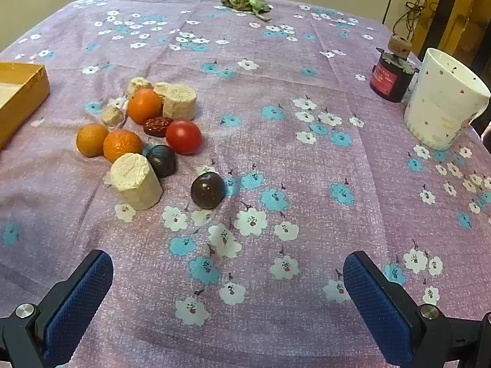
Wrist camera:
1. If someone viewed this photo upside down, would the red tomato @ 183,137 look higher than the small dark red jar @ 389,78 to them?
yes
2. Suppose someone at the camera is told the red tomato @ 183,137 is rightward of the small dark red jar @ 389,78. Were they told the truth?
no
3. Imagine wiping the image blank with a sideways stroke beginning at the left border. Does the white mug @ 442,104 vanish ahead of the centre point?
no
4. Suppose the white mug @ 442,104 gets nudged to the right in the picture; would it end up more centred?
no
